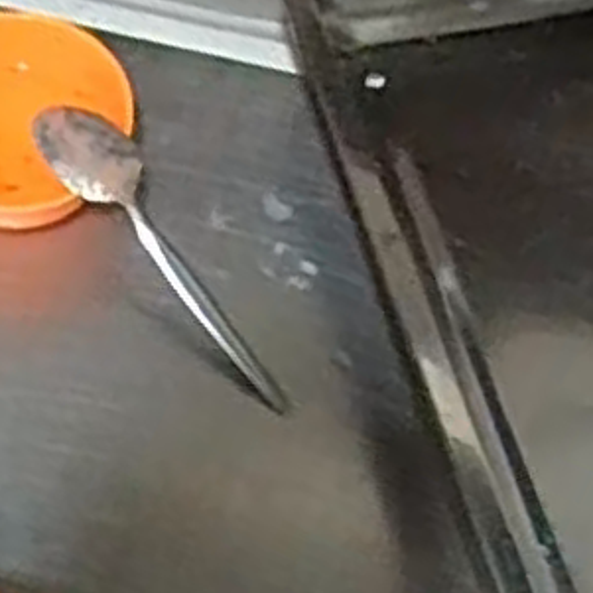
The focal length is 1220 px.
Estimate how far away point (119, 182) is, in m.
0.54
